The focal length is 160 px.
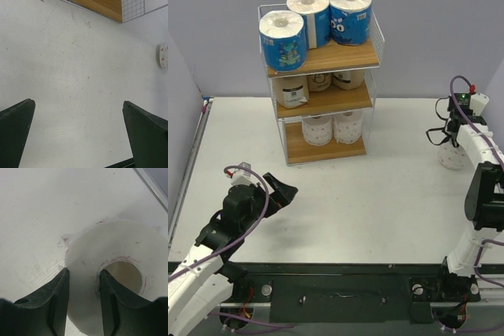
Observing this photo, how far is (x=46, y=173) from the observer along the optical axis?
0.267 metres

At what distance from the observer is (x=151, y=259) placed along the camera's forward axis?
0.133 metres

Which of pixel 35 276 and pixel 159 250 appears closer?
pixel 159 250

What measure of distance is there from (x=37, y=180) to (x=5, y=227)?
97 mm

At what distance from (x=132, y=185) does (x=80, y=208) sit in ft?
0.319

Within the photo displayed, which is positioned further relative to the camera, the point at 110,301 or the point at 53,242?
the point at 53,242

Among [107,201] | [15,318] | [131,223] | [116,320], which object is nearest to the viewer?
[15,318]

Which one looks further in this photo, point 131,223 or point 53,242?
point 53,242

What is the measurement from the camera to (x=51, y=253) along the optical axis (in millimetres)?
269

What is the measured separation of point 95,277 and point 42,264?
15.8cm

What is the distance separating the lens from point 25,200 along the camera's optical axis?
0.268 meters

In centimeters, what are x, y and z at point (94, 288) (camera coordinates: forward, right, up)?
(13.3, 0.9, -3.1)

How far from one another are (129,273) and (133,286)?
12 mm

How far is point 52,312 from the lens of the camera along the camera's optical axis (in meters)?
0.074

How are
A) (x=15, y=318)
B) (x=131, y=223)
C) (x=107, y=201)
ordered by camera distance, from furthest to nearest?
1. (x=107, y=201)
2. (x=131, y=223)
3. (x=15, y=318)

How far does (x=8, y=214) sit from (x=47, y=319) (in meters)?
0.251

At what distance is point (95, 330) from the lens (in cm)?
13.4

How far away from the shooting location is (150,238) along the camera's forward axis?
5.24 inches

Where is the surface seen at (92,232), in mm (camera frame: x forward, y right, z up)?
(133, 7, 16)

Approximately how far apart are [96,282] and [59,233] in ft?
0.509

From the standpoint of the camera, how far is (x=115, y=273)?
0.138m

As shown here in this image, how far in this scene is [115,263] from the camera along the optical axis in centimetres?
13.5

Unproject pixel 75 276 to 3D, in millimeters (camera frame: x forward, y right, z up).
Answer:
(132, -7, -20)
